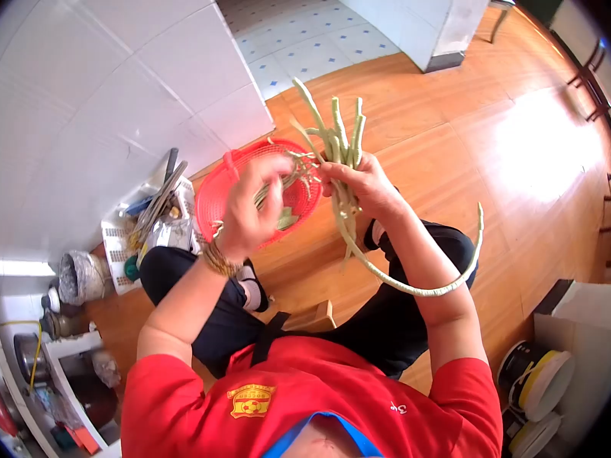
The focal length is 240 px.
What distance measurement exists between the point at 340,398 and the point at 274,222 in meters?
0.22

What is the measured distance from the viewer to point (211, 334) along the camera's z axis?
16.77 inches

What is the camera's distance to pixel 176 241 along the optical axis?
665mm

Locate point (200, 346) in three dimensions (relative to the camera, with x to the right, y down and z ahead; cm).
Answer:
(-21.7, 24.7, 41.3)

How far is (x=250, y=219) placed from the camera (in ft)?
0.85

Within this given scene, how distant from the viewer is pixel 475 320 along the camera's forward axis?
25.1 cm

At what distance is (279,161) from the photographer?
271 millimetres

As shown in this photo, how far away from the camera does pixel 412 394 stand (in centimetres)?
20.4

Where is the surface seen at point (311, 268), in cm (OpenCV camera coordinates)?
(2.1, 13.6, 79.7)

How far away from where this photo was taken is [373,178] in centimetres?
29.2

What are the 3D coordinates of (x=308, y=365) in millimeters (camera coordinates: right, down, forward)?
(6, 187, 283)

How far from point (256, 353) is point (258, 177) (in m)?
0.31

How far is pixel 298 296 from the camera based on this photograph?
31.31 inches

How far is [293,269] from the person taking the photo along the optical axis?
799 mm
